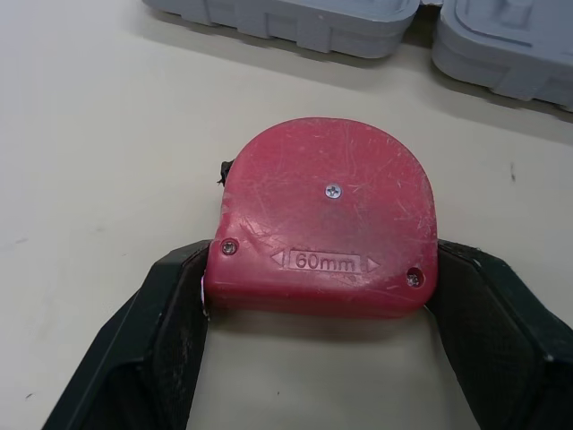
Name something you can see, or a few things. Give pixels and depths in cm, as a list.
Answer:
- red tape measure [326,225]: 8.4 cm

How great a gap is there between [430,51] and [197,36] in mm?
98

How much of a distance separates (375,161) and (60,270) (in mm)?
94

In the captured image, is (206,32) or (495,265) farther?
(206,32)

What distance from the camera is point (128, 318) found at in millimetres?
64

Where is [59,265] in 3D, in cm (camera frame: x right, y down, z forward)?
(-6.7, 1.4, 10.1)

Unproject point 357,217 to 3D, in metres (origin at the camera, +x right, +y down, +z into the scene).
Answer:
(0.016, 0.000, 0.085)

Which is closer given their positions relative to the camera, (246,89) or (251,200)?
(251,200)

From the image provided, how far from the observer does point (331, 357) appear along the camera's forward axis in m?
0.09

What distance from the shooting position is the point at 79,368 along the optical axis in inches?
2.29

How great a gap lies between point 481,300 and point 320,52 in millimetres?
115

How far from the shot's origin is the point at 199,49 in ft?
0.48

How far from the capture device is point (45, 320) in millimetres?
94

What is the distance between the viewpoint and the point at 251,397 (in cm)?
8.6

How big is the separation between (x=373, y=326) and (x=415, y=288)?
21 mm

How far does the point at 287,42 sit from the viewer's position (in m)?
0.15

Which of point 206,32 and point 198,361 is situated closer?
point 198,361

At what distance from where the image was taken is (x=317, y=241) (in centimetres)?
8.2
